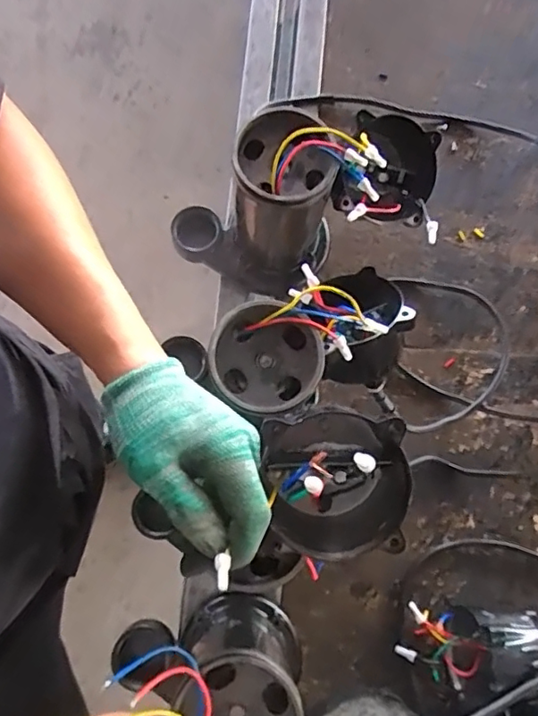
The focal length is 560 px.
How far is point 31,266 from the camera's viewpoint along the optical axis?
38.6 cm

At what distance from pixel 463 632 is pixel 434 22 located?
2.505 ft

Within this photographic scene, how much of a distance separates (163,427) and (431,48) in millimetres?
719

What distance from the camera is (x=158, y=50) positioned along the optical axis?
1.55 meters

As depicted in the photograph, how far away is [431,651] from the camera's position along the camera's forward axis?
1.809 ft

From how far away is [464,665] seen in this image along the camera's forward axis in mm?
537

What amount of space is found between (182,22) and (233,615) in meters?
1.58

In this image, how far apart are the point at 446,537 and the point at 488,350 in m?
0.21

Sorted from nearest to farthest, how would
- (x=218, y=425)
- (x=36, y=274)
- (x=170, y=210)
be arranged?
(x=218, y=425) → (x=36, y=274) → (x=170, y=210)

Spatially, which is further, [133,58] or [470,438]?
[133,58]

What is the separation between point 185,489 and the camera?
0.33 meters

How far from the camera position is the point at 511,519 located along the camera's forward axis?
1.978 feet

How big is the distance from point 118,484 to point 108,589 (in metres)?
0.23

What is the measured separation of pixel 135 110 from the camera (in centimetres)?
141.4

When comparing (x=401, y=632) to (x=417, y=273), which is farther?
(x=417, y=273)

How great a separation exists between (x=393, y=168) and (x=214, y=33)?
1.26m

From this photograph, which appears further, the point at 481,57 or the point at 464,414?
the point at 481,57

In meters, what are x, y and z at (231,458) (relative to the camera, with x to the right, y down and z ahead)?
(-0.023, 0.060, 0.333)

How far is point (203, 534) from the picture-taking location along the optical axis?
0.33 metres

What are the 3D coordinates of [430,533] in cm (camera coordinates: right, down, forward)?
(17.0, 18.5, 59.1)

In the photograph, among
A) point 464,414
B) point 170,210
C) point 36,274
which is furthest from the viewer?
point 170,210

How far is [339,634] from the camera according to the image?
565 millimetres

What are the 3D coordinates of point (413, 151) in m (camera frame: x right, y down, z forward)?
(0.136, -0.195, 0.528)
